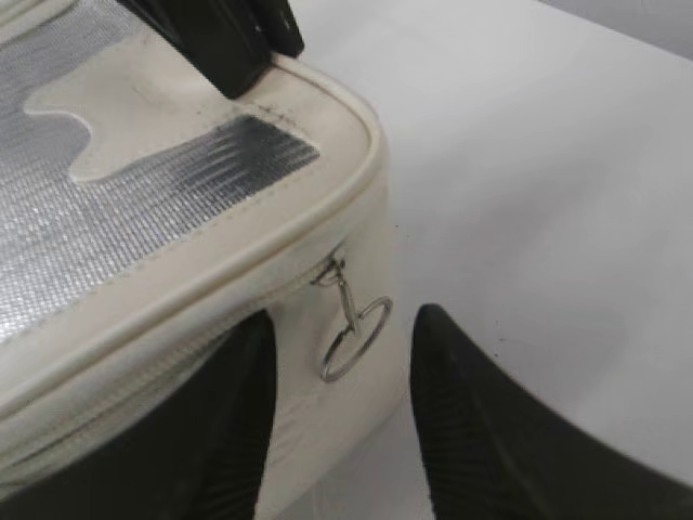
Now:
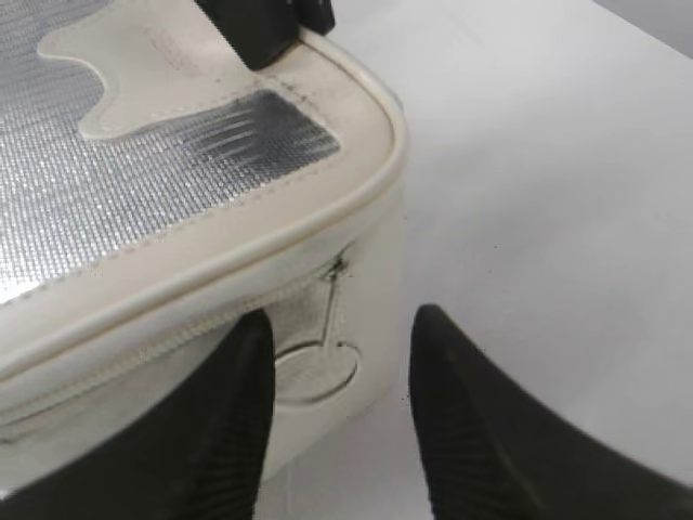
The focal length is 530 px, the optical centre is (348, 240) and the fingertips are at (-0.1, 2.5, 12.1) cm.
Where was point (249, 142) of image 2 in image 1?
[232, 162]
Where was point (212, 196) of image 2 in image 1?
[201, 215]
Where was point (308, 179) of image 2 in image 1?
[291, 186]
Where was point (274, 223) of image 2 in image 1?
[266, 229]
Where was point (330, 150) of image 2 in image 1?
[310, 158]
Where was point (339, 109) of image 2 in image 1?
[315, 121]
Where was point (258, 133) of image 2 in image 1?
[240, 154]
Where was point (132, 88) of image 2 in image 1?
[117, 130]
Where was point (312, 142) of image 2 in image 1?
[292, 154]
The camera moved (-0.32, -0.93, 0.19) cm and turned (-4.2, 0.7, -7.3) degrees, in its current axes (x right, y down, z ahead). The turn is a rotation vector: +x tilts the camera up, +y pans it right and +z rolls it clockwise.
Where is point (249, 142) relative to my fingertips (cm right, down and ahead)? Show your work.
Same point in image 1: (232, 162)
Lens distortion: small
Corrected for the turn = (232, 162) rotated by (4.2, -0.7, 7.3) degrees = (237, 107)
Shift in y = 107 - 142 = -35 px
Pixels from centre = 107 - 240 = -133 px
Depth = (focal length * move down - pixels from centre * move ahead) / shift = (530 * (-0.93) - (-133) * 0.19) / (-35) = (-492.9 - (-25.27)) / (-35) = -467.63 / (-35) = 13.4 cm
Right of the camera = (x - centre x) * depth / focal length = (249 - 348) * 13.4 / 530 = -2.5 cm
Down from the camera = (y - centre y) * depth / focal length = (142 - 240) * 13.4 / 530 = -2.5 cm
Offset = (right, down, depth) - fingertips = (-2.5, -2.5, 13.4) - (-0.1, 2.5, 12.1) = (-2.4, -5.0, 1.3) cm
Between the fingers? no
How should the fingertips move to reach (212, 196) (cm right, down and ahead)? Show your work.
Same point in image 1: (201, 215)
Lens distortion: small
Corrected for the turn = (201, 215) rotated by (4.2, -0.7, 7.3) degrees = (200, 157)
Shift in y = 157 - 196 = -39 px
Pixels from centre = 157 - 240 = -83 px
Depth = (focal length * move down - pixels from centre * move ahead) / shift = (530 * (-0.93) - (-83) * 0.19) / (-39) = (-492.9 - (-15.77)) / (-39) = -477.13 / (-39) = 12.2 cm
Right of the camera = (x - centre x) * depth / focal length = (212 - 348) * 12.2 / 530 = -3.1 cm
Down from the camera = (y - centre y) * depth / focal length = (196 - 240) * 12.2 / 530 = -1.0 cm
Offset = (right, down, depth) - fingertips = (-3.1, -1.0, 12.2) - (-0.1, 2.5, 12.1) = (-3.0, -3.5, 0.1) cm
Between the fingers? no
